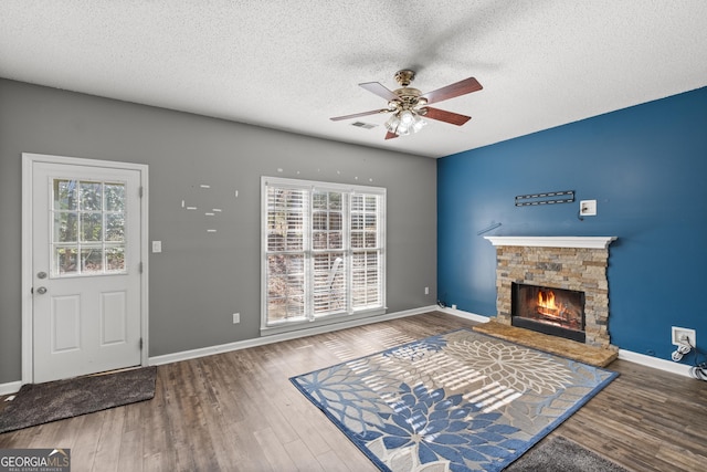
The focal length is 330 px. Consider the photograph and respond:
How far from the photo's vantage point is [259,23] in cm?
223

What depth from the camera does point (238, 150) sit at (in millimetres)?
4125

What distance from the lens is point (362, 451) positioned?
2199 millimetres

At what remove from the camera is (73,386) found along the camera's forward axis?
306 cm

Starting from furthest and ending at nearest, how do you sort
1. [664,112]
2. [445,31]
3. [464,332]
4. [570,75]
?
[464,332] > [664,112] > [570,75] > [445,31]

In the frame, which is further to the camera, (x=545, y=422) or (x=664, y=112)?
(x=664, y=112)

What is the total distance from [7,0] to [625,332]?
608 cm

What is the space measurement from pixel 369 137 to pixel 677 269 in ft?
12.7

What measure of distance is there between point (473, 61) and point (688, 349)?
3.55 meters

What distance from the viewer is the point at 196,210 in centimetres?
386

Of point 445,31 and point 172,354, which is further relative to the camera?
point 172,354

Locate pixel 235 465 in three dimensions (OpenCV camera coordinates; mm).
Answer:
(-741, 1447, 2070)

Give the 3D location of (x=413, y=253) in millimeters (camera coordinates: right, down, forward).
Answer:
(1073, 315, 5859)

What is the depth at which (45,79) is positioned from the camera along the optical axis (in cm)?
299

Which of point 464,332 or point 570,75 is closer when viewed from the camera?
point 570,75

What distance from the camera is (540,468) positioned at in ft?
6.67

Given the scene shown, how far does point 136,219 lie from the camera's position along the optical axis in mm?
3525

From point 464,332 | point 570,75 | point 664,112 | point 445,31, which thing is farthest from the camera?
point 464,332

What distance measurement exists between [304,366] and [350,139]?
126 inches

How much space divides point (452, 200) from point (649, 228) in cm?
278

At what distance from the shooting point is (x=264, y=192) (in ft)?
14.1

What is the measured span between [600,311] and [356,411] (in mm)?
3257

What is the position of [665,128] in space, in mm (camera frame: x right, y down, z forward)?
(3310, -1137, 3486)
